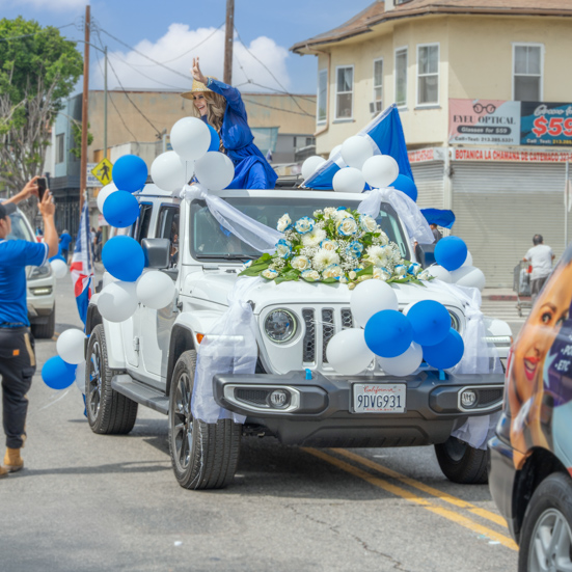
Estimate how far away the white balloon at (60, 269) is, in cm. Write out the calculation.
Endpoints: (55, 258), (63, 278)
True size ≈ 24.7 cm
Size in pixels = √((63 - 55)² + (278 - 258)²) = 22 px
Focal length ≈ 2070 px
Distance = focal length · true size / size in pixels = 2070 · 24.7 / 22 = 2324.0 cm
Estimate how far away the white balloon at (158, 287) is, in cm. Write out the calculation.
Endpoints: (136, 289), (175, 289)
True size ≈ 28.0 cm
Size in pixels = 175 - 136 = 39 px
Distance = focal length · true size / size in pixels = 2070 · 28.0 / 39 = 1486.2 cm
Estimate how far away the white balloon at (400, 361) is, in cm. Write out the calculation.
Endpoints: (381, 368), (422, 350)
True size ≈ 27.2 cm
Size in pixels = √((422 - 381)² + (368 - 350)²) = 45 px
Distance = focal length · true size / size in pixels = 2070 · 27.2 / 45 = 1251.2 cm
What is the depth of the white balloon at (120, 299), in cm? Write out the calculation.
Endpoints: (117, 280), (117, 322)
True size ≈ 30.7 cm
Size in pixels = 322 - 280 = 42 px
Distance = focal length · true size / size in pixels = 2070 · 30.7 / 42 = 1513.1 cm
